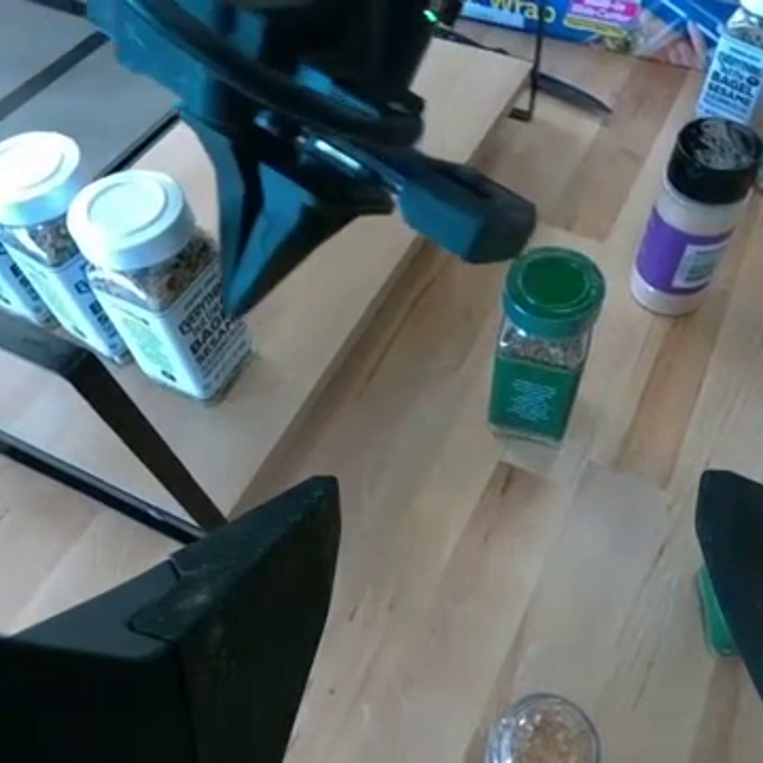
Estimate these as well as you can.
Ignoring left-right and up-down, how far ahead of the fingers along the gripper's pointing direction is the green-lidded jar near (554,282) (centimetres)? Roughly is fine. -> 20 cm
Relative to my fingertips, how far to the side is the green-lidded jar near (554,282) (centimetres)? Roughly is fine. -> right: 4 cm
